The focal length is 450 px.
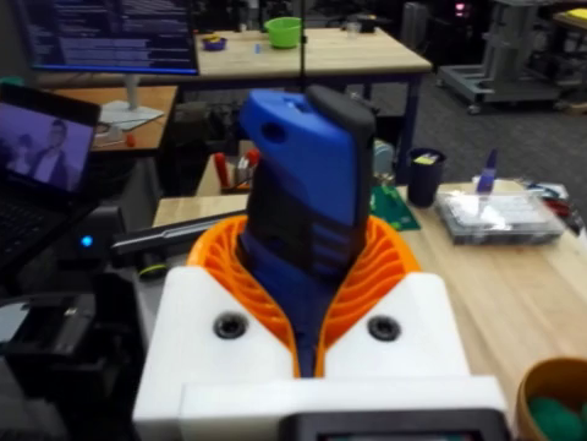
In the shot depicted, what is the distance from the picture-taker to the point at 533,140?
3245 mm

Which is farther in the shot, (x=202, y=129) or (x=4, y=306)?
(x=202, y=129)

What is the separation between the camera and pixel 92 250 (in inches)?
56.47

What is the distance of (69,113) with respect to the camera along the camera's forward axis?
0.853 meters

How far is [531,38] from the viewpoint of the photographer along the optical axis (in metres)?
3.624

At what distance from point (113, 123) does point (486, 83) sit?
10.829 ft

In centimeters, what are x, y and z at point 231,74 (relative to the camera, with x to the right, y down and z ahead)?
(-28.1, -66.5, 202.3)

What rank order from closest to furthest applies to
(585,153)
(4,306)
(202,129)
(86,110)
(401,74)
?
(4,306)
(86,110)
(401,74)
(202,129)
(585,153)

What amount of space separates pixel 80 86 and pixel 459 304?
1871 millimetres

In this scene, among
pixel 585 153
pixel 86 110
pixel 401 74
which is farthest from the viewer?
pixel 585 153

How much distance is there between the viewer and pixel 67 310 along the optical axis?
15.28 inches

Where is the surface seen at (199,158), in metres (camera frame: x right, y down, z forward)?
(-0.536, -0.355, 2.558)

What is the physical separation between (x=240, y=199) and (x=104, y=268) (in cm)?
62.1

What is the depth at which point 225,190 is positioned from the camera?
3.653 feet

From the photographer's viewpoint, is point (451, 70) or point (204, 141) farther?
point (451, 70)

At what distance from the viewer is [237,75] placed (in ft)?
6.670

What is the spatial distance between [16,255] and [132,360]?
50.4cm

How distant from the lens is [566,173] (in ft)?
9.112

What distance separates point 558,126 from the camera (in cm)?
347.2

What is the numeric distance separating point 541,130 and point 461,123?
1.916 ft

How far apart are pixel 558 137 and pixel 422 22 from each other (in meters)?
2.220

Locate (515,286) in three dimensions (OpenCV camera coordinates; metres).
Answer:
(0.357, 0.105, 0.721)

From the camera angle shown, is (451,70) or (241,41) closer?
(241,41)
